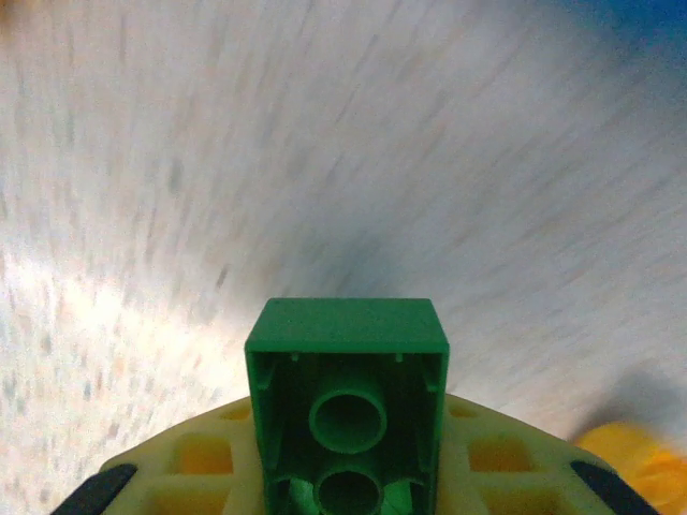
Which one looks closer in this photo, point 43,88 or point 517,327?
point 43,88

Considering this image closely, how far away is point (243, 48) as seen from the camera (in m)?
0.102

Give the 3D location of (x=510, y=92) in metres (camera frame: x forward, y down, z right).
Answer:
(0.113, -0.046, 0.045)

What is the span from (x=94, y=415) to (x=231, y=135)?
9.2 centimetres

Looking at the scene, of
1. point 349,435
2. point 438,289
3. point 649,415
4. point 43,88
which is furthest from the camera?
point 649,415

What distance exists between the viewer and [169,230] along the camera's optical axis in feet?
0.368

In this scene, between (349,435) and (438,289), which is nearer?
(349,435)

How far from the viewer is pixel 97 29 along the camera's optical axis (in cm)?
9.8

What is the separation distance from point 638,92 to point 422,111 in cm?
6.3

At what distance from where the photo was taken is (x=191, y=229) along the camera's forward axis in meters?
0.113

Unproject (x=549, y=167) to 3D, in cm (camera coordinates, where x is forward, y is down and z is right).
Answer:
(12.0, -2.7, 5.9)

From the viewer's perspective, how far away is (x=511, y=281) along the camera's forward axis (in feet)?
0.423

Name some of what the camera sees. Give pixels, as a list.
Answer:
- green lego (346, 402)

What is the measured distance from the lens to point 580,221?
12.6cm

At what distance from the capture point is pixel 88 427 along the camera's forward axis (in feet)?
0.409

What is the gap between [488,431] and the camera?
71 mm

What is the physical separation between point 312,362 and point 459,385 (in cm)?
8.0

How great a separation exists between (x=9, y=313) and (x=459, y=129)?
0.132 metres
